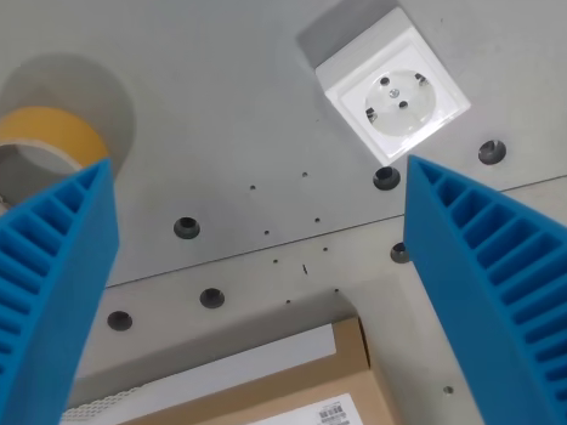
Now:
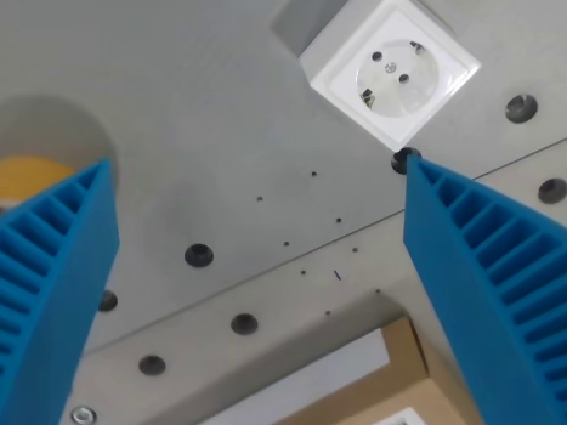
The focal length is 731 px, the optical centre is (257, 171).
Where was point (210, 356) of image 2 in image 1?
[175, 322]
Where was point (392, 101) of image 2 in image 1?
[391, 122]
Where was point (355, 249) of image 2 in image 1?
[325, 249]
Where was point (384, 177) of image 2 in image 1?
[364, 190]
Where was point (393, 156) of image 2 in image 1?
[376, 172]
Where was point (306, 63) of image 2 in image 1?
[322, 75]
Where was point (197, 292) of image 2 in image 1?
[177, 261]
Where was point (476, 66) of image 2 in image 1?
[467, 105]
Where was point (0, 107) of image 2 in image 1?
[41, 59]
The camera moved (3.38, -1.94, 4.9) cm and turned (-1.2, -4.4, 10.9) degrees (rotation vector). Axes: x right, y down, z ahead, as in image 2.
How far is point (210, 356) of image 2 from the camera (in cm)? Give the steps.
In image 1: (175, 322)
Lens distortion: small
With the camera's turn undone = (175, 322) rotated by (1.2, 4.4, -10.9) degrees = (260, 313)
Disparity in x = 260 − 210 = 50 px
Pixels from centre = 260 − 257 = 3 px
Depth = (focal length × move right − pixels from centre × move ahead) ÷ disparity = (731 × 3.38 − 3 × 4.9) ÷ 50 = (2470.78 − 14.7) ÷ 50 = 2456.08 ÷ 50 = 49.1 cm
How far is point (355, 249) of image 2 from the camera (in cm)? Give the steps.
In image 1: (325, 249)
Lens distortion: small
With the camera's turn undone = (325, 249) rotated by (1.2, 4.4, -10.9) degrees = (394, 215)
Disparity in x = 394 − 355 = 39 px
Pixels from centre = 394 − 257 = 137 px
Depth = (focal length × move right − pixels from centre × move ahead) ÷ disparity = (731 × 3.38 − 137 × 4.9) ÷ 39 = (2470.78 − 671.3) ÷ 39 = 1799.48 ÷ 39 = 46.1 cm
